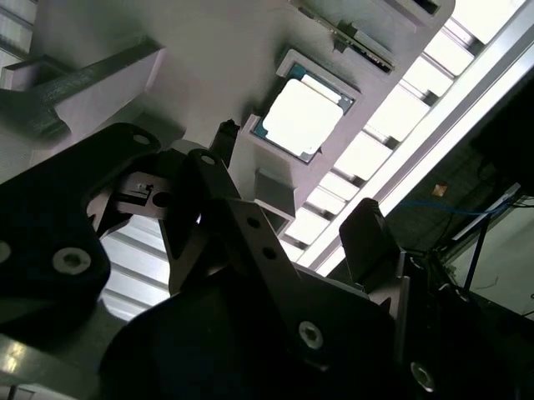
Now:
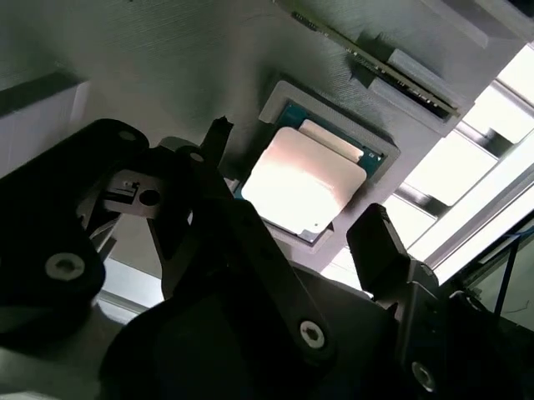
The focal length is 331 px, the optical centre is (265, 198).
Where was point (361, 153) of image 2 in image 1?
[340, 98]
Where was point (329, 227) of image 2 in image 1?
[319, 151]
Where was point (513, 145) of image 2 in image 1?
[439, 98]
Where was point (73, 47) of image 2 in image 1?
[158, 24]
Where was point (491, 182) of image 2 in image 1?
[427, 124]
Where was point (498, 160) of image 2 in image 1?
[430, 108]
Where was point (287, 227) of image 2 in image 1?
[291, 150]
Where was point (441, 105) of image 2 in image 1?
[386, 64]
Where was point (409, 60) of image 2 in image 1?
[366, 37]
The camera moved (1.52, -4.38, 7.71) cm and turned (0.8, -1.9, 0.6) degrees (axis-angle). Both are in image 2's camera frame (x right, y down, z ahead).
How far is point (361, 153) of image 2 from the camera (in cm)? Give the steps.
In image 1: (340, 98)
Lens distortion: small
Corrected for the turn = (340, 98) rotated by (-0.8, 1.9, -0.6) degrees = (350, 101)
Shift in y = 101 − 153 = -52 px
Pixels from centre = 101 − 198 = -97 px
Depth = (focal length × move down − pixels from centre × move ahead) ÷ shift = (331 × (-4.38) − (-97) × 7.71) ÷ (-52) = (-1449.78 − (-747.87)) ÷ (-52) = -701.91 ÷ (-52) = 13.5 cm
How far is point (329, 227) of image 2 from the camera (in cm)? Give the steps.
In image 1: (319, 151)
Lens distortion: small
Corrected for the turn = (319, 151) rotated by (-0.8, 1.9, -0.6) degrees = (330, 155)
Shift in y = 155 − 227 = -72 px
Pixels from centre = 155 − 198 = -43 px
Depth = (focal length × move down − pixels from centre × move ahead) ÷ shift = (331 × (-4.38) − (-43) × 7.71) ÷ (-72) = (-1449.78 − (-331.53)) ÷ (-72) = -1118.25 ÷ (-72) = 15.5 cm
